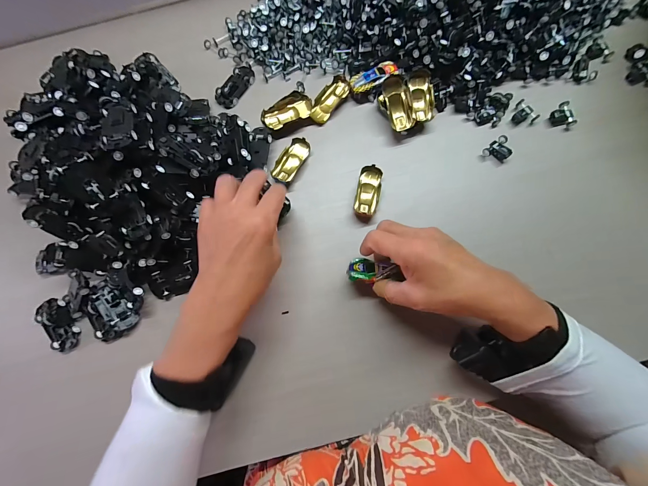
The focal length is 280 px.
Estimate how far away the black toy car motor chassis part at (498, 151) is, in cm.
35.5
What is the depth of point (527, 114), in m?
0.36
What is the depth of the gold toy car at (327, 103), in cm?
37.6
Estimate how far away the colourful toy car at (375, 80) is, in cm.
37.2
